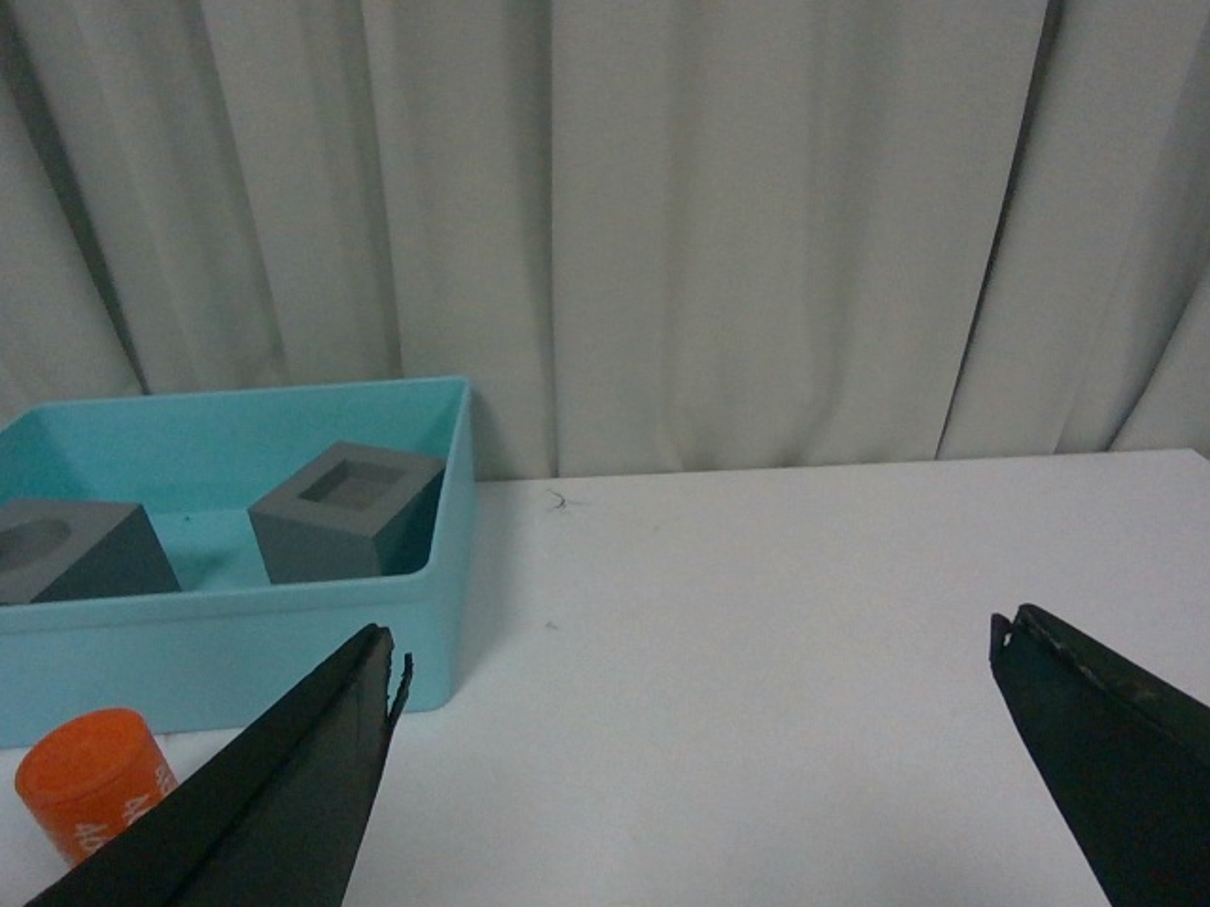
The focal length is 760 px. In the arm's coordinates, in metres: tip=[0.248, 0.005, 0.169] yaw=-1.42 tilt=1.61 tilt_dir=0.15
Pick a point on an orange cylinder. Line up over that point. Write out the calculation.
Orange cylinder: pixel (84, 779)
Spot straight below the gripper: below the picture
Error right in the picture: about -0.216 m
Error up in the picture: about 0.120 m
Picture right, in the arm's axes = (cos(yaw), sin(yaw)) = (cos(-1.42), sin(-1.42)) = (0.150, -0.989)
Picture up, in the arm's axes = (-sin(yaw), cos(yaw)) = (0.989, 0.150)
Move = error right * picture right + error up * picture up = -0.216 * (0.150, -0.989) + 0.120 * (0.989, 0.150) = (0.086, 0.232) m
Goal = tip + move = (0.248, 0.005) + (0.086, 0.232) = (0.334, 0.237) m
Distance to move = sqrt(0.086^2 + 0.232^2) = 0.247 m
Lined up before the move (within 0.02 m)? 0.247 >= 0.02, so no
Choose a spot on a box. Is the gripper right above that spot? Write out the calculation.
Box: pixel (441, 565)
Spot straight below the gripper: below the picture
Error right in the picture: about -0.099 m
Error up in the picture: about 0.241 m
Picture right, in the arm's axes = (cos(yaw), sin(yaw)) = (cos(-1.42), sin(-1.42)) = (0.150, -0.989)
Picture up, in the arm's axes = (-sin(yaw), cos(yaw)) = (0.989, 0.150)
Move = error right * picture right + error up * picture up = -0.099 * (0.150, -0.989) + 0.241 * (0.989, 0.150) = (0.223, 0.134) m
Goal = tip + move = (0.248, 0.005) + (0.223, 0.134) = (0.471, 0.139) m
Distance to move = sqrt(0.223^2 + 0.134^2) = 0.260 m
Lined up (within 0.02 m)? 0.260 >= 0.02, so no
